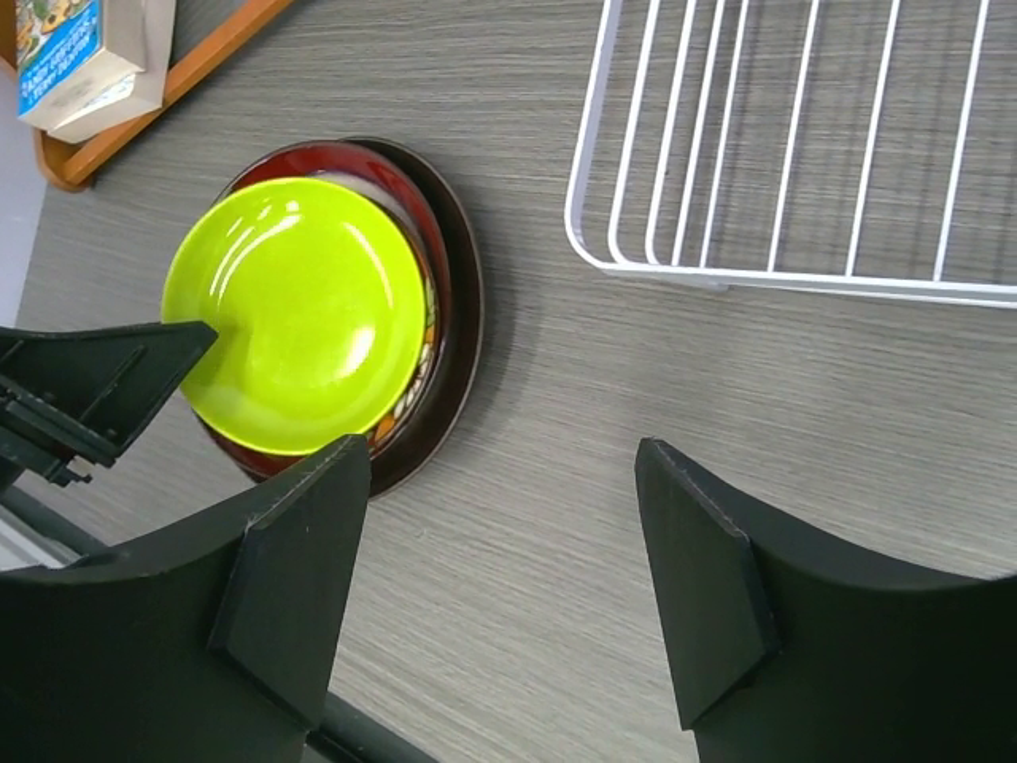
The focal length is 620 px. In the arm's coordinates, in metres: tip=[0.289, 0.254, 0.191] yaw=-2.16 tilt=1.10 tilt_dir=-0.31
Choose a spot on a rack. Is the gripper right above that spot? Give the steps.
Rack: at (719, 112)
Going straight down, the gripper lands at: (674, 467)
Error right in the picture ≈ 0.030 m
Error up in the picture ≈ 0.173 m
Picture right, in the arm's axes = (cos(yaw), sin(yaw)) = (cos(-2.16), sin(-2.16)) = (-0.556, -0.831)
Picture up, in the arm's axes = (-sin(yaw), cos(yaw)) = (0.831, -0.556)
Move = error right * picture right + error up * picture up = 0.030 * (-0.556, -0.831) + 0.173 * (0.831, -0.556) = (0.127, -0.121) m
Target = tip + move = (0.289, 0.254) + (0.127, -0.121) = (0.416, 0.133) m
Length of the move = sqrt(0.127^2 + (-0.121)^2) = 0.175 m
Lined up (within 0.02 m)? 0.175 >= 0.02, so no
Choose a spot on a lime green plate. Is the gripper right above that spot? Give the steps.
Lime green plate: at (302, 274)
Going straight down, the gripper lands at: (674, 467)
Error right in the picture ≈ -0.189 m
Error up in the picture ≈ 0.107 m
Picture right, in the arm's axes = (cos(yaw), sin(yaw)) = (cos(-2.16), sin(-2.16)) = (-0.556, -0.831)
Picture up, in the arm's axes = (-sin(yaw), cos(yaw)) = (0.831, -0.556)
Move = error right * picture right + error up * picture up = -0.189 * (-0.556, -0.831) + 0.107 * (0.831, -0.556) = (0.194, 0.098) m
Target = tip + move = (0.289, 0.254) + (0.194, 0.098) = (0.483, 0.352) m
Length of the move = sqrt(0.194^2 + 0.098^2) = 0.217 m
Lined up (within 0.02 m)? 0.217 >= 0.02, so no
